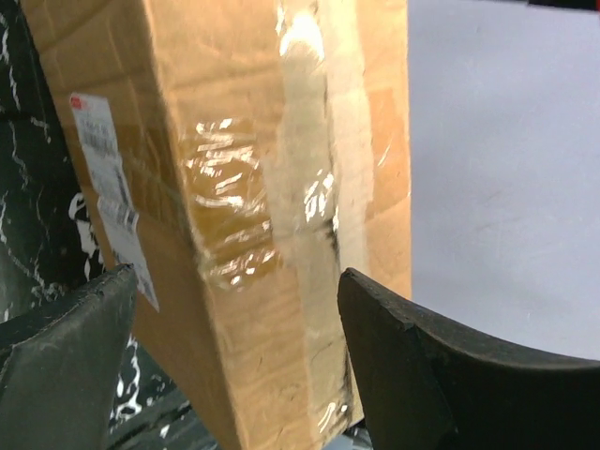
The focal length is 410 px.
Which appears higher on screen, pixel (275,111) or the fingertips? pixel (275,111)
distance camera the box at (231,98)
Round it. 14 centimetres
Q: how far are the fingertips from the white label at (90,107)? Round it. 12 centimetres
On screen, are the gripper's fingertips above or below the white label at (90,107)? below
